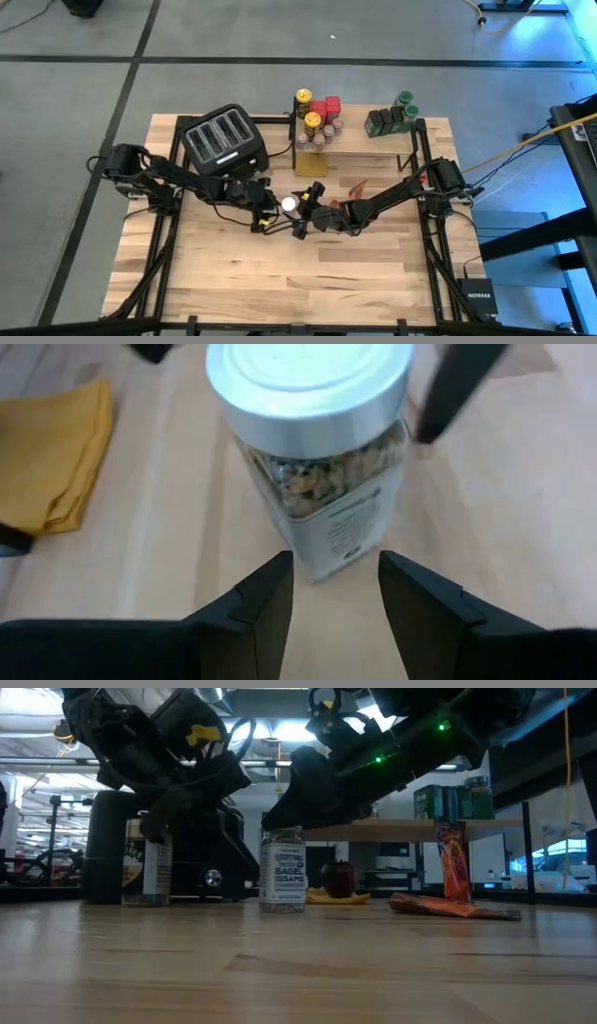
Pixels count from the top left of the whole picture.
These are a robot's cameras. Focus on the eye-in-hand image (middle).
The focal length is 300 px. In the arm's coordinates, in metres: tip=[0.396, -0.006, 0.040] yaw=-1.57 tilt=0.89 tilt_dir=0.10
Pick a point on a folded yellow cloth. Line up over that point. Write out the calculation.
Folded yellow cloth: pixel (56, 455)
Going straight down, the gripper lands at: (328, 566)
Error right in the picture: about -0.176 m
Error up in the picture: about 0.095 m
Picture right, in the arm's axes = (cos(yaw), sin(yaw)) = (cos(-1.57), sin(-1.57)) = (0.001, -1.000)
Picture up, in the arm's axes = (-sin(yaw), cos(yaw)) = (1.000, 0.001)
Move = error right * picture right + error up * picture up = -0.176 * (0.001, -1.000) + 0.095 * (1.000, 0.001) = (0.095, 0.176) m
Goal = tip + move = (0.396, -0.006) + (0.095, 0.176) = (0.491, 0.170) m
Length of the move = sqrt(0.095^2 + 0.176^2) = 0.200 m
Lined up to begin with (within 0.02 m)? 0.200 >= 0.02, so no
